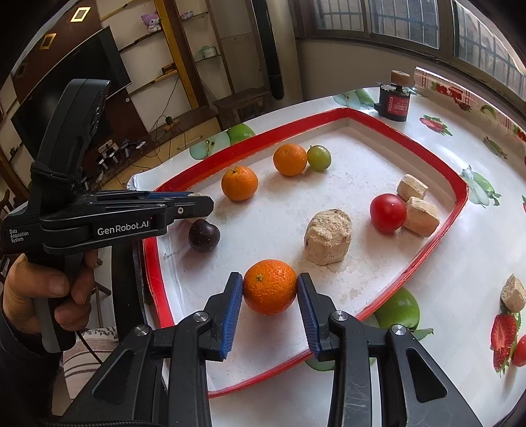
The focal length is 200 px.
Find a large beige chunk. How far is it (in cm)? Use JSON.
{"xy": [328, 237], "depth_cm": 13.0}
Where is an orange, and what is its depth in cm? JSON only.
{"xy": [270, 286], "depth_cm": 11.3}
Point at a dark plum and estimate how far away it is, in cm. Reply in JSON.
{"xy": [204, 235], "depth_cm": 15.7}
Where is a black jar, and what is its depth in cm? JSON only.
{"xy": [394, 99], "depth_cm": 23.9}
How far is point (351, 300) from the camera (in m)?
0.128
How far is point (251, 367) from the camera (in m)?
0.112
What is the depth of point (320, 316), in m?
0.081
